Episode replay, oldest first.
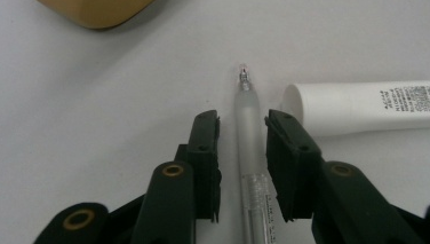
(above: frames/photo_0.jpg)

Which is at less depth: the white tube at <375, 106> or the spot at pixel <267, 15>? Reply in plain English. The nearer to the camera, of the white tube at <375, 106> and the spot at pixel <267, 15>, is the white tube at <375, 106>.
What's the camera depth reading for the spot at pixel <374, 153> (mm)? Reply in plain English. From where the picture was taken, the spot at pixel <374, 153> is about 121 mm away.
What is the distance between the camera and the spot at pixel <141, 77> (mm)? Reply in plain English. The distance from the camera to the spot at pixel <141, 77> is 127 mm.
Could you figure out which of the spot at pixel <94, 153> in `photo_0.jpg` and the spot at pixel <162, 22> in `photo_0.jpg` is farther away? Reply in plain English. When the spot at pixel <94, 153> in `photo_0.jpg` and the spot at pixel <162, 22> in `photo_0.jpg` are compared by camera distance, the farther is the spot at pixel <162, 22> in `photo_0.jpg`.
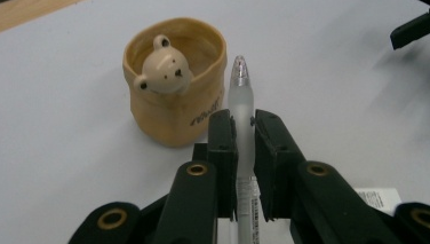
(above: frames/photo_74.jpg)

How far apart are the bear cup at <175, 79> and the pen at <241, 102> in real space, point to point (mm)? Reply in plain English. The actual distance between the bear cup at <175, 79> and the pen at <241, 102> is close to 63 mm.
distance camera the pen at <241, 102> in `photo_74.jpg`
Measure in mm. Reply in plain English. The pen at <241, 102> in `photo_74.jpg` is at a depth of 96 mm.
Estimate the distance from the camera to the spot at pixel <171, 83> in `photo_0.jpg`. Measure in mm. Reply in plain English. Seen from the camera, the spot at pixel <171, 83> in `photo_0.jpg` lies at a depth of 127 mm.
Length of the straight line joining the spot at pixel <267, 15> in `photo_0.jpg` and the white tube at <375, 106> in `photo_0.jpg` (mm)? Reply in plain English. In the real scene, the spot at pixel <267, 15> in `photo_0.jpg` and the white tube at <375, 106> in `photo_0.jpg` are separated by 77 mm, point to point.
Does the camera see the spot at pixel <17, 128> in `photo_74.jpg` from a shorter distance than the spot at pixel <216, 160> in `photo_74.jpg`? no
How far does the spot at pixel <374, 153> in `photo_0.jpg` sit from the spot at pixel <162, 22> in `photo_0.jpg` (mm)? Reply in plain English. A straight line from the spot at pixel <162, 22> in `photo_0.jpg` to the spot at pixel <374, 153> in `photo_0.jpg` would be 130 mm long.
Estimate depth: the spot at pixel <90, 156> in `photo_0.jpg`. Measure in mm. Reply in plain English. The spot at pixel <90, 156> in `photo_0.jpg` lies at roughly 114 mm from the camera.
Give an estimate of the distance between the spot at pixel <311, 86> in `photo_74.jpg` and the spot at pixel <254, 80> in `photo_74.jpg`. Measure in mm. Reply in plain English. The estimated distance from the spot at pixel <254, 80> in `photo_74.jpg` to the spot at pixel <311, 86> in `photo_74.jpg` is 64 mm.
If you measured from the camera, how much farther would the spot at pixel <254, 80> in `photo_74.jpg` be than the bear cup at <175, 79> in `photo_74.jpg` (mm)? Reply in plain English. The additional distance from the camera to the spot at pixel <254, 80> in `photo_74.jpg`, beyond the bear cup at <175, 79> in `photo_74.jpg`, is 127 mm.
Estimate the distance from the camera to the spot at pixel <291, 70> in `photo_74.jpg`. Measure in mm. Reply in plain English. Seen from the camera, the spot at pixel <291, 70> in `photo_74.jpg` lies at a depth of 284 mm.
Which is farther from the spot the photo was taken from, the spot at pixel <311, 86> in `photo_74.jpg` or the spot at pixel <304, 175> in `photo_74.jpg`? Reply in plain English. Out of the spot at pixel <311, 86> in `photo_74.jpg` and the spot at pixel <304, 175> in `photo_74.jpg`, the one further from the camera is the spot at pixel <311, 86> in `photo_74.jpg`.
